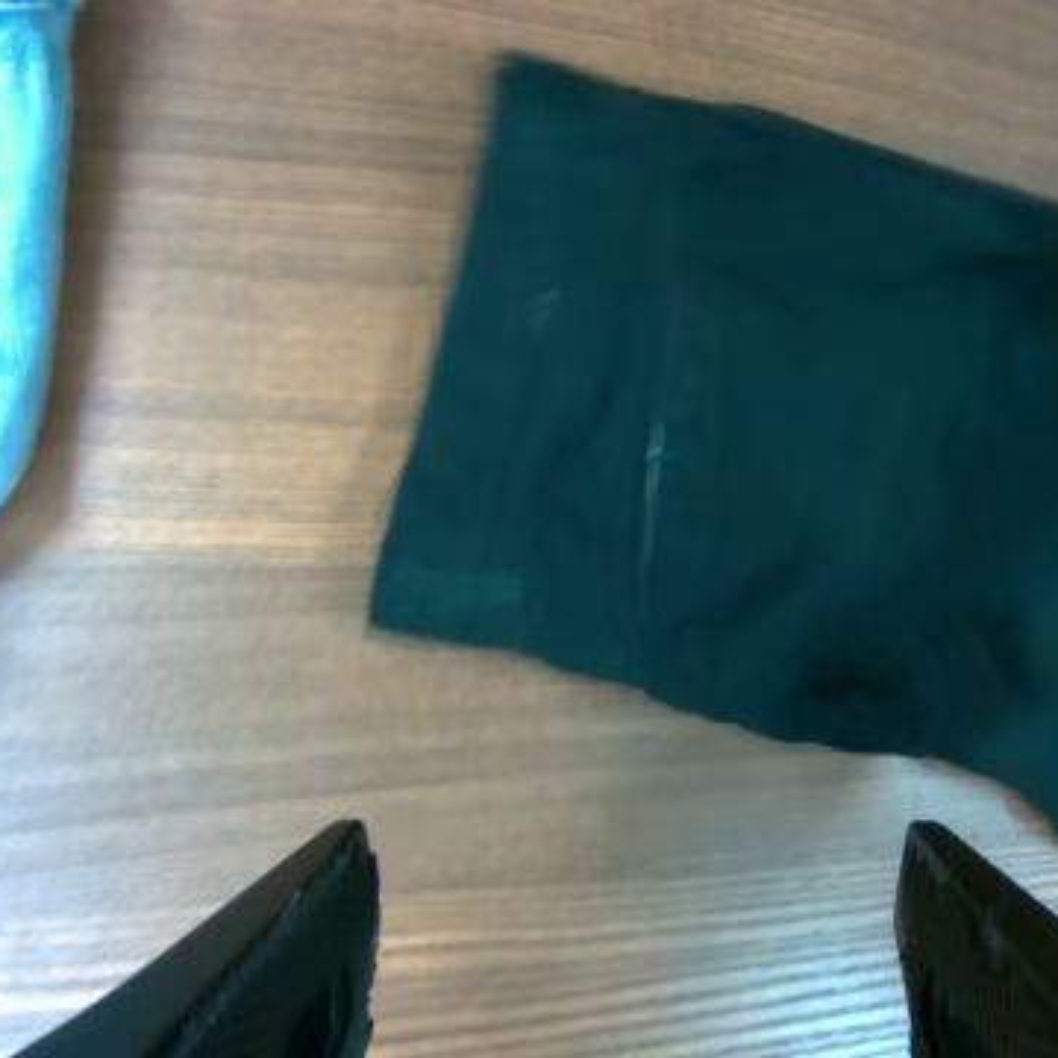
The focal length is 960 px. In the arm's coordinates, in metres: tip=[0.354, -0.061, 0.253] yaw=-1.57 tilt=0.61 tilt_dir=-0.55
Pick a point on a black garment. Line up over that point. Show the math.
Black garment: pixel (803, 495)
Going straight down, the gripper lands at: (387, 659)
Error right in the image ~ 0.171 m
Error up in the image ~ 0.068 m
Image right, in the arm's axes = (cos(yaw), sin(yaw)) = (cos(-1.57), sin(-1.57)) = (0.001, -1.000)
Image up, in the arm's axes = (-sin(yaw), cos(yaw)) = (1.000, 0.001)
Move = error right * image right + error up * image up = 0.171 * (0.001, -1.000) + 0.068 * (1.000, 0.001) = (0.068, -0.171) m
Target = tip + move = (0.354, -0.061) + (0.068, -0.171) = (0.422, -0.232) m
Distance to move = sqrt(0.068**2 + (-0.171)**2) = 0.184 m
Lined up before the move (within 0.02 m)? 0.184 >= 0.02, so no
